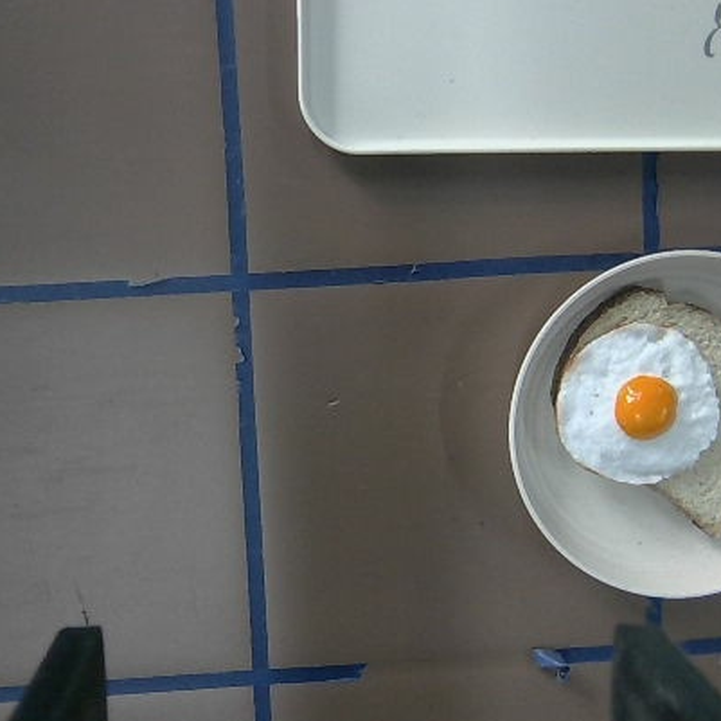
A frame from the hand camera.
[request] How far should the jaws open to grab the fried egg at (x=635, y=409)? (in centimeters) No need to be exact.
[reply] 9 cm.
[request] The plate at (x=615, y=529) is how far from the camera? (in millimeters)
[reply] 495 mm.
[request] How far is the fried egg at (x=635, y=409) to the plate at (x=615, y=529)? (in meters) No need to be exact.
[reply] 0.08 m.
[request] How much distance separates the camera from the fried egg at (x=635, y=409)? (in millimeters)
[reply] 458 mm.
